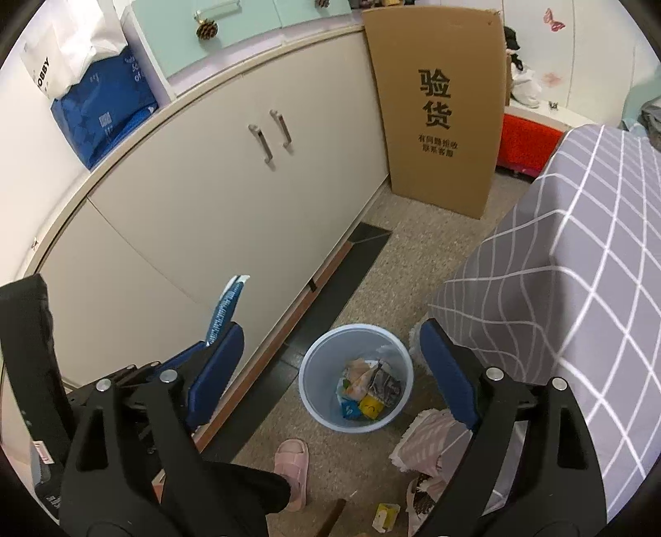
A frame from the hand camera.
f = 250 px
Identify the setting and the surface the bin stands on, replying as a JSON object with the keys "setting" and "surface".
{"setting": "bedroom", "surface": "speckled grey-brown floor"}
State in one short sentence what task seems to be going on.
Litter seems to be getting picked up and put in a trash bin.
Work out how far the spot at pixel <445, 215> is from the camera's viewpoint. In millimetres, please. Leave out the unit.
1012
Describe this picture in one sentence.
A two-jawed gripper holds a thin blue item against one jaw near a light blue bin with some trash in it, on a floor between pale cabinets and a grey bed cover with white lines, with a tall cardboard box behind.
